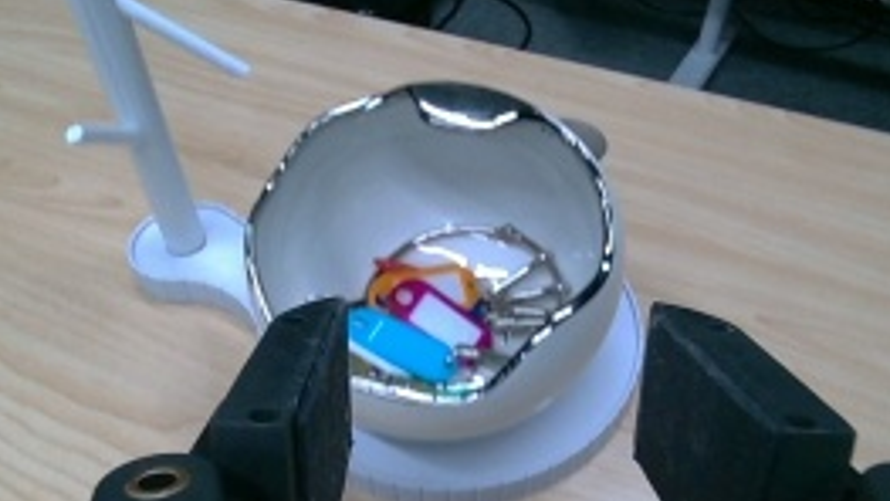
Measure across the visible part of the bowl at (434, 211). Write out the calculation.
Physical span ≈ 13.5 cm
Edges: (313, 122), (568, 385)
Apparent span = √((568 − 313)² + (385 − 122)²) = 366 px
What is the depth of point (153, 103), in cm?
31.0
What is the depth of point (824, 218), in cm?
38.1
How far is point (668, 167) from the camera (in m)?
0.41
